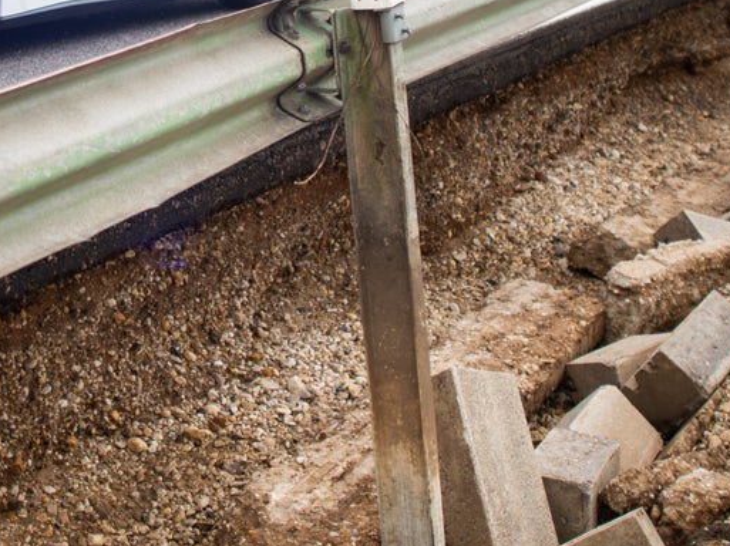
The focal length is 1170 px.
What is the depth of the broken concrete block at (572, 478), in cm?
255.5
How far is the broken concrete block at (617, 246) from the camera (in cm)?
402.3
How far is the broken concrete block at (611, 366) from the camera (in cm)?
322.7
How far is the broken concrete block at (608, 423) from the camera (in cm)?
285.7
